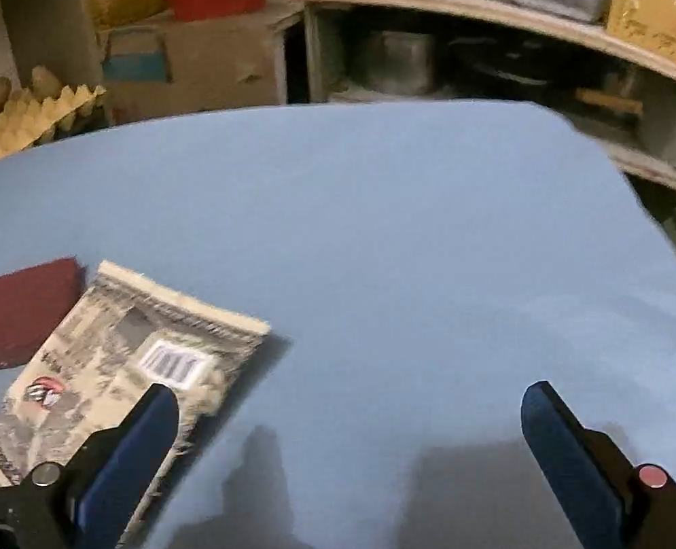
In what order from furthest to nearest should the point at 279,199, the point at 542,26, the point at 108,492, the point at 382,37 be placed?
1. the point at 382,37
2. the point at 542,26
3. the point at 279,199
4. the point at 108,492

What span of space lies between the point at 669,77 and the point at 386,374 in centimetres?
74.2

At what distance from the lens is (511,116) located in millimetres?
325

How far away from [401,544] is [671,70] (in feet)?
2.147

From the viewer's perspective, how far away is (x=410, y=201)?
0.242 m

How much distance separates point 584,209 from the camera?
0.238 m

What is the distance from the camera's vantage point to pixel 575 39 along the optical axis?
44.0 centimetres

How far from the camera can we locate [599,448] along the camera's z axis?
0.072m

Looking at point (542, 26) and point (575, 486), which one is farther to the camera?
point (542, 26)

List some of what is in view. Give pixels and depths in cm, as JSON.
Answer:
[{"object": "blue table", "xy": [380, 246], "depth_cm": 21.6}, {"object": "barcode", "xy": [176, 365], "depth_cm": 15.7}]

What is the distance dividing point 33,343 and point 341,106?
28.4cm

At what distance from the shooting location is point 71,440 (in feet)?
0.432

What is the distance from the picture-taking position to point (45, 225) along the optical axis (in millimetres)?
235

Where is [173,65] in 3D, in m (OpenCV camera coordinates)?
(-0.253, -0.318, 0.550)

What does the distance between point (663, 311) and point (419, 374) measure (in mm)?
146

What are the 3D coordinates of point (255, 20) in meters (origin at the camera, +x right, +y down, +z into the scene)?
(-0.119, -0.358, 0.508)

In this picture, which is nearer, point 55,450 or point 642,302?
point 55,450

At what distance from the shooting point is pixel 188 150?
287 millimetres
